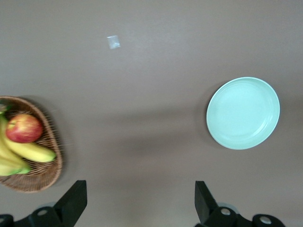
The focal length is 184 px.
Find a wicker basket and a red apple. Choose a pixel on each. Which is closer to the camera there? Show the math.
Wicker basket: pixel (45, 175), depth ≈ 52.9 cm
Red apple: pixel (23, 128), depth ≈ 44.1 cm
Compare the depths: 44.1 < 52.9
Answer: red apple
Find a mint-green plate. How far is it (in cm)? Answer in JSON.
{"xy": [243, 113], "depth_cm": 50.6}
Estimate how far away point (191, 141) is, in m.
0.525
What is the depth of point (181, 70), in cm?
48.2
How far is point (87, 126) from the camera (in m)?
0.512
